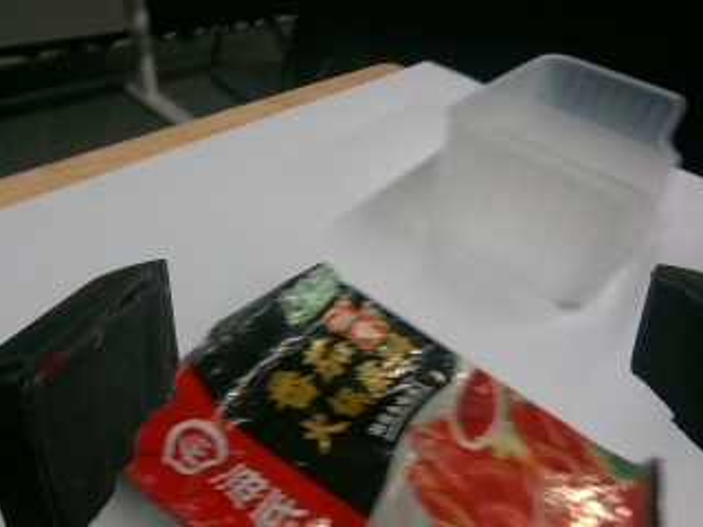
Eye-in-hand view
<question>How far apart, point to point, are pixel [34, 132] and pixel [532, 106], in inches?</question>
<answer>About 64.9 in.</answer>
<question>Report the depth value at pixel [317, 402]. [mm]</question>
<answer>About 217 mm.</answer>
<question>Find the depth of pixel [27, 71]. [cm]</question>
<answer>About 182.9 cm.</answer>
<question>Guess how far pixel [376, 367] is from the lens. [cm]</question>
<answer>About 23.4 cm.</answer>
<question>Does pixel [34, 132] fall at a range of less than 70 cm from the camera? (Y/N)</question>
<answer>N.</answer>
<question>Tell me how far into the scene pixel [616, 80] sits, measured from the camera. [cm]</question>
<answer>About 42.3 cm.</answer>
